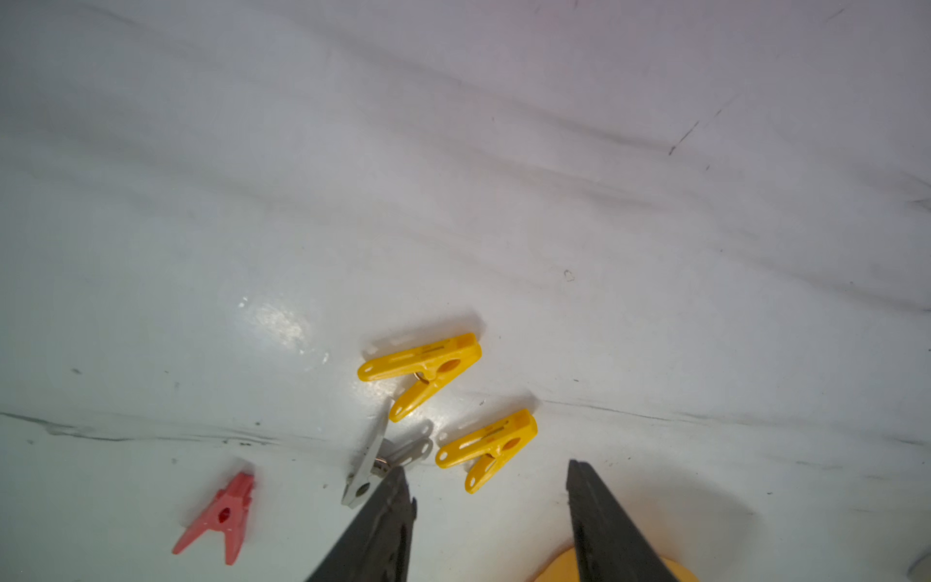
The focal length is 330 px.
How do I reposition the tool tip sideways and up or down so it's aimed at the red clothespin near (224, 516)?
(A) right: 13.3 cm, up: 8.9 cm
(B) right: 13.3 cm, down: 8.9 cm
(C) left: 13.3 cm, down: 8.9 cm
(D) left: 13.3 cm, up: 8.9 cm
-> C
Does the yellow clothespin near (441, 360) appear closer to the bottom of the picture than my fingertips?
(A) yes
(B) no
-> B
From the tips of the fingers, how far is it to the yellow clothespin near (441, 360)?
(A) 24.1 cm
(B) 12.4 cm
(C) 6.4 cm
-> C
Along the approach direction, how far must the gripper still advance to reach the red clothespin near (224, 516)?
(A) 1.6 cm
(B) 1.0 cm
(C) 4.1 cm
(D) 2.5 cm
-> C
